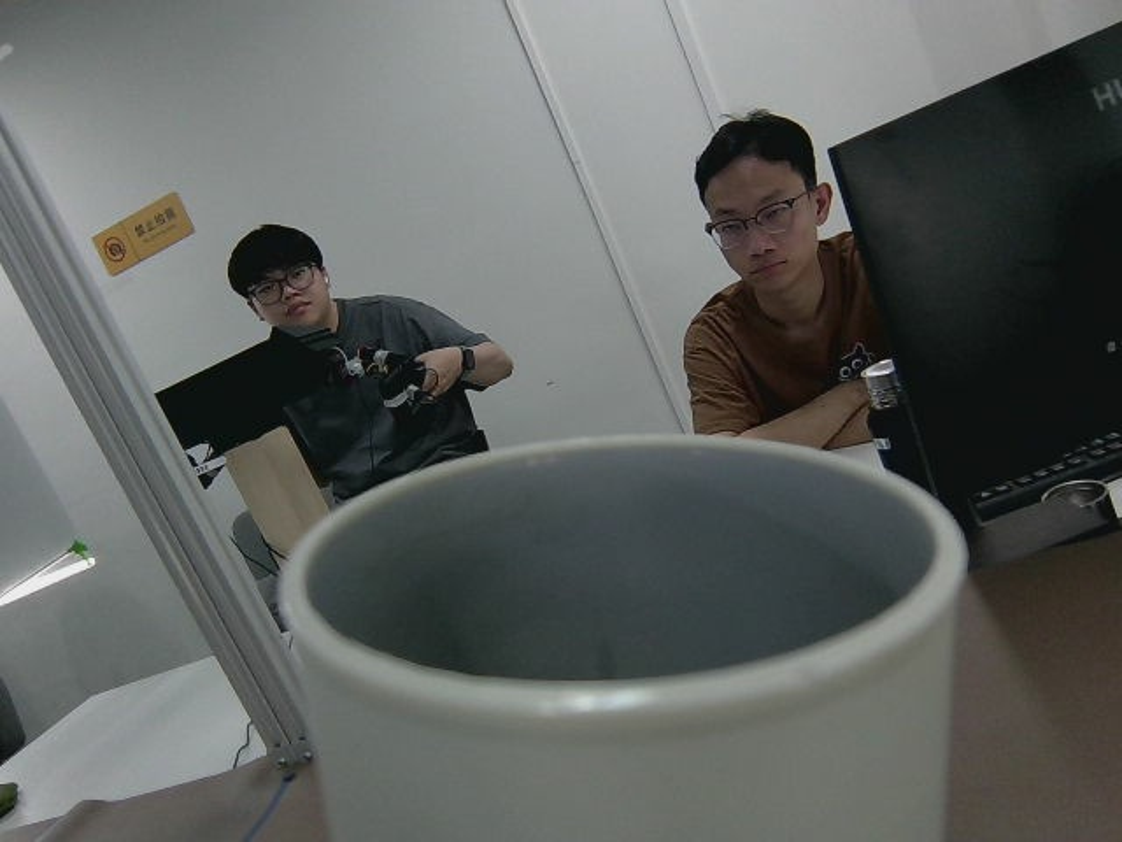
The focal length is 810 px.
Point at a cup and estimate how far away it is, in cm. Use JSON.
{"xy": [653, 639], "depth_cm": 14.0}
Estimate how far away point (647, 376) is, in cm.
260.7
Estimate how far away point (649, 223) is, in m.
2.485
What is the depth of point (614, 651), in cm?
14.1
